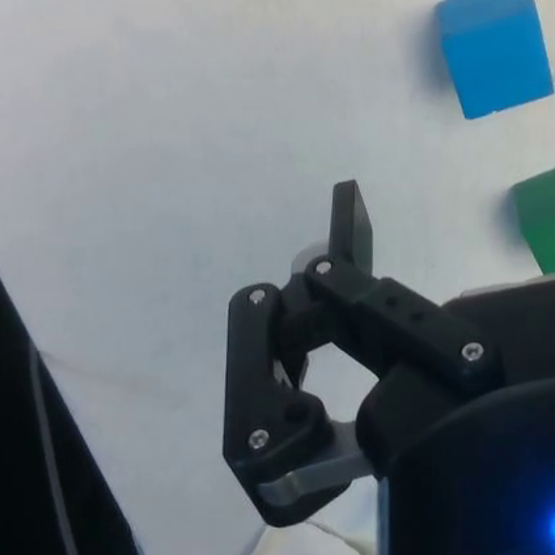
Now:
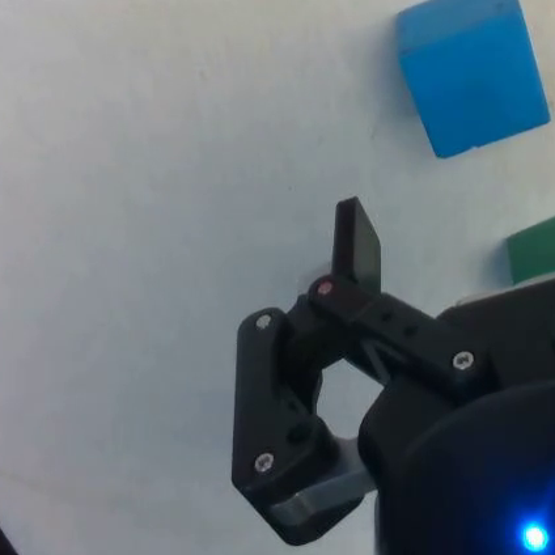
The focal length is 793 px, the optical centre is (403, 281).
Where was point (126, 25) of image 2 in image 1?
[223, 6]
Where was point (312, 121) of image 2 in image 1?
[364, 86]
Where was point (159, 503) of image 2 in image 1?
[213, 402]
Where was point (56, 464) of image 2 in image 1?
[131, 366]
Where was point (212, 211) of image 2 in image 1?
[278, 157]
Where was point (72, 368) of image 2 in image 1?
[152, 284]
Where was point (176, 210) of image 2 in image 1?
[249, 155]
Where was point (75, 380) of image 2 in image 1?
[154, 294]
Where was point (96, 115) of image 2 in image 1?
[192, 76]
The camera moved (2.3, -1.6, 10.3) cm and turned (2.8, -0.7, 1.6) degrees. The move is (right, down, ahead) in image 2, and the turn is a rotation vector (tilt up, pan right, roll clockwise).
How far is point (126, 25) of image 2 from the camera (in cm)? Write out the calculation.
In image 1: (223, 6)
Lens distortion: small
Without the rotation = (223, 6) rotated by (-2.8, 0.7, -1.6) degrees = (229, 54)
Shift in x = 229 - 126 = 103 px
Pixels from centre = 229 - 403 = -174 px
Depth = (focal length * move right - pixels from centre * move ahead) / shift = (793 * 2.3 - (-174) * 10.3) / 103 = (1823.9 - (-1792.2)) / 103 = 3616.1 / 103 = 35.1 cm
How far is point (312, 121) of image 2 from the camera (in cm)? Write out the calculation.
In image 1: (364, 86)
Lens distortion: small
Without the rotation = (364, 86) rotated by (-2.8, 0.7, -1.6) degrees = (369, 128)
Shift in x = 369 - 312 = 57 px
Pixels from centre = 369 - 403 = -34 px
Depth = (focal length * move right - pixels from centre * move ahead) / shift = (793 * 2.3 - (-34) * 10.3) / 57 = (1823.9 - (-350.2)) / 57 = 2174.1 / 57 = 38.1 cm
